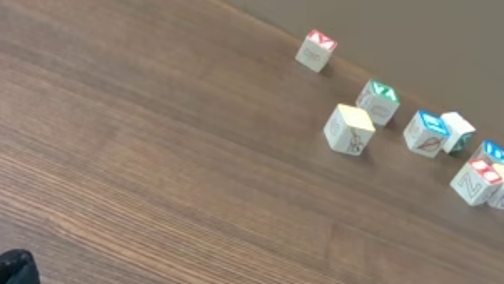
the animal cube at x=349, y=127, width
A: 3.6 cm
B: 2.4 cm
A
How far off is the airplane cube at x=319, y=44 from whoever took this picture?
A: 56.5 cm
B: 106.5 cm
A
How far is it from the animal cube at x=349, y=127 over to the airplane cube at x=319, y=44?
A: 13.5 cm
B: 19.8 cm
A
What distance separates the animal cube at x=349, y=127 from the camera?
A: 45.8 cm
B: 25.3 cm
A
